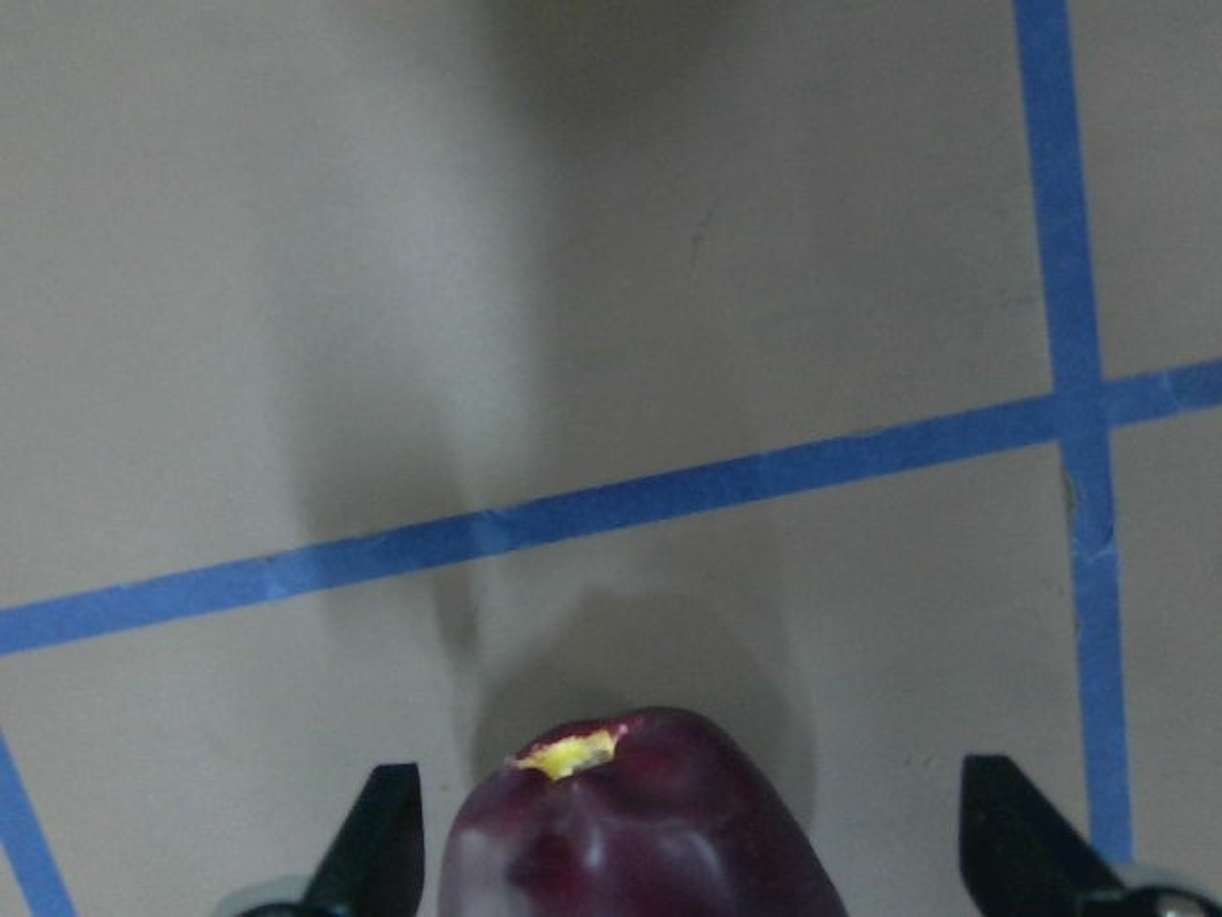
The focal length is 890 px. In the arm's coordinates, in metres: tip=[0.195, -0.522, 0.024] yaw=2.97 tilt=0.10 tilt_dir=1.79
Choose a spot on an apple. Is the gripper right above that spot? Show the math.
Apple: pixel (638, 812)
Spot straight below the gripper: (678, 747)
Error right in the image ≈ -0.009 m
Error up in the image ≈ -0.007 m
Image right, in the arm's axes = (cos(yaw), sin(yaw)) = (cos(2.97), sin(2.97)) = (-0.985, 0.171)
Image up, in the arm's axes = (-sin(yaw), cos(yaw)) = (-0.171, -0.985)
Move = error right × image right + error up × image up = -0.009 × (-0.985, 0.171) + (-0.007) × (-0.171, -0.985) = (0.010, 0.005) m
New position = tip + move = (0.195, -0.522) + (0.010, 0.005) = (0.205, -0.517) m
Length of the move = √(0.010² + 0.005²) = 0.011 m
Lined up (within 0.02 m)? 0.011 < 0.02, so yes
